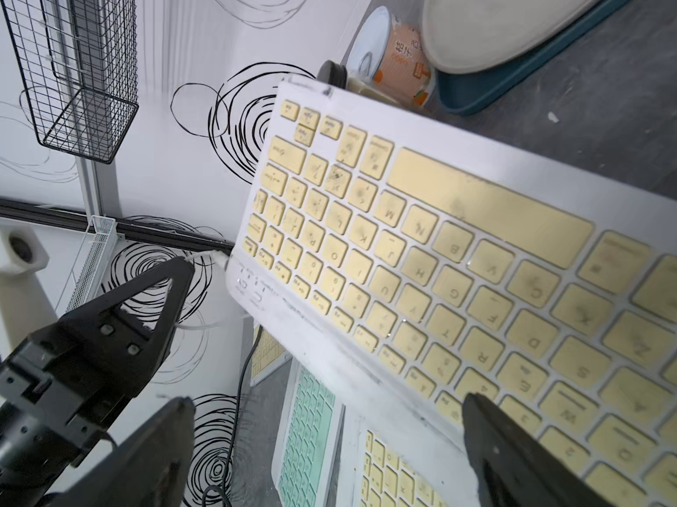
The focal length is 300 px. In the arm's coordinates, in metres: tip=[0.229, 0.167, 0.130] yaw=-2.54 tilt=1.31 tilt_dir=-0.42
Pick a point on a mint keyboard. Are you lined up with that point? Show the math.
Mint keyboard: at (315, 400)
Spot straight below the gripper: (552, 415)
Offset right in the image ≈ -0.262 m
Offset up in the image ≈ 0.016 m
Image right, in the arm's axes = (cos(yaw), sin(yaw)) = (cos(-2.54), sin(-2.54)) = (-0.824, -0.566)
Image up, in the arm's axes = (-sin(yaw), cos(yaw)) = (0.566, -0.824)
Move = offset right * image right + offset up * image up = -0.262 * (-0.824, -0.566) + 0.016 * (0.566, -0.824) = (0.225, 0.135) m
Target = tip + move = (0.229, 0.167) + (0.225, 0.135) = (0.454, 0.302) m
Length of the move = sqrt(0.225^2 + 0.135^2) = 0.262 m
Lined up (within 0.02 m)? 0.262 >= 0.02, so no
